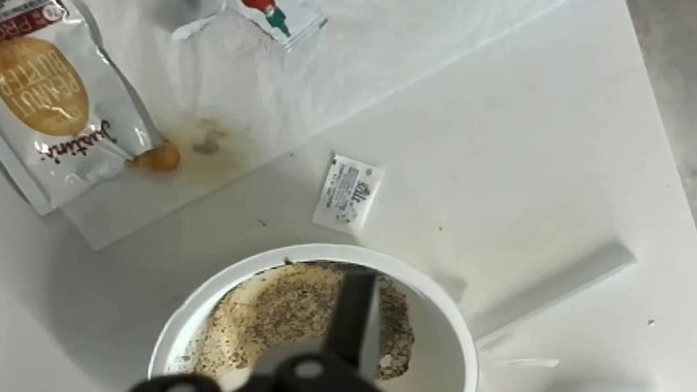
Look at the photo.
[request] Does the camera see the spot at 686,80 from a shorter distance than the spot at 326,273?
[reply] No.
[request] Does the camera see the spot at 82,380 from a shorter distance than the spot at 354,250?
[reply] No.
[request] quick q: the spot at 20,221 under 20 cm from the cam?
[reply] No.
